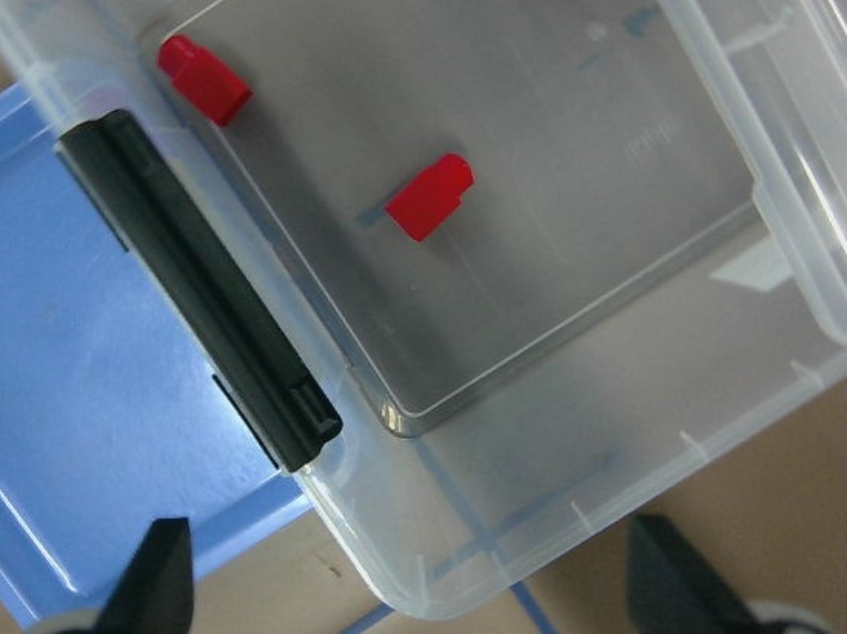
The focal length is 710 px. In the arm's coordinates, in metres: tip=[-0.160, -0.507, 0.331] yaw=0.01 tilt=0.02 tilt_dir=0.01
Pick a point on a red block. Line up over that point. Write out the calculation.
Red block: pixel (424, 203)
Going straight down, the gripper lands at: (364, 299)
Gap right in the image: about 0.038 m
Gap up in the image: about 0.066 m
Image right, in the arm's axes = (cos(yaw), sin(yaw)) = (cos(0.01), sin(0.01)) = (1.000, 0.010)
Image up, in the arm's axes = (-sin(yaw), cos(yaw)) = (-0.010, 1.000)
Move = gap right * image right + gap up * image up = 0.038 * (1.000, 0.010) + 0.066 * (-0.010, 1.000) = (0.037, 0.066) m
Target = tip + move = (-0.160, -0.507) + (0.037, 0.066) = (-0.123, -0.441) m
Distance to move = sqrt(0.037^2 + 0.066^2) = 0.076 m
Lined up already (within 0.02 m)? 0.076 >= 0.02, so no
